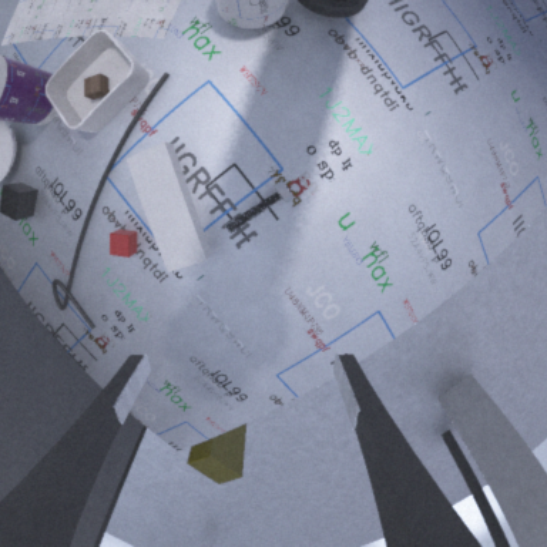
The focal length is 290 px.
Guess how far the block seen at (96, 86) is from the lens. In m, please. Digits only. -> 0.233
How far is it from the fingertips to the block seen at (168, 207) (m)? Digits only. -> 0.203
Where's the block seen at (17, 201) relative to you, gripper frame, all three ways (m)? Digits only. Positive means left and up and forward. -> 0.284, 0.073, 0.173
